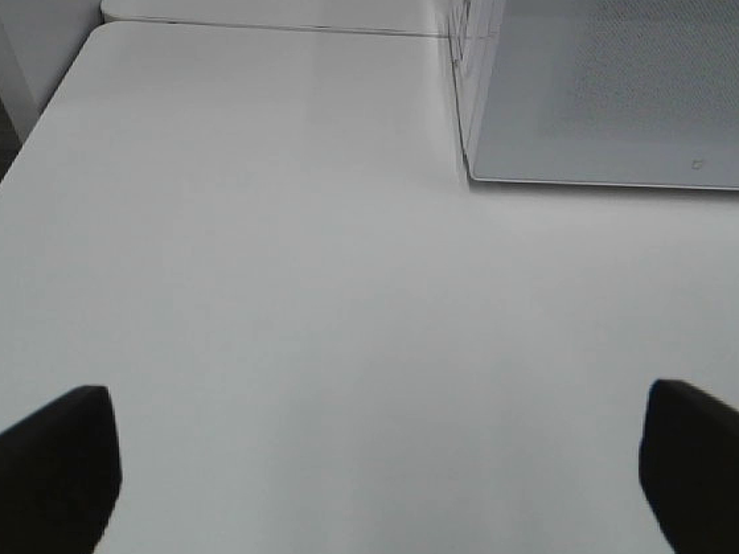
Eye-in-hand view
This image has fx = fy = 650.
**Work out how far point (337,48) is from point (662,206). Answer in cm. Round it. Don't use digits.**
thirty-five centimetres

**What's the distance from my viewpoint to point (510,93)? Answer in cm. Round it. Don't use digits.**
forty-four centimetres

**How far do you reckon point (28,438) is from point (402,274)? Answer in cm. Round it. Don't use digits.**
thirty-seven centimetres

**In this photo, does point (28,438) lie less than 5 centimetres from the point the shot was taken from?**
no

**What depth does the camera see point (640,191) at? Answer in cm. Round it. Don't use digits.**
fifty-two centimetres

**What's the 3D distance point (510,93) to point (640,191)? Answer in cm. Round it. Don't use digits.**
fifteen centimetres

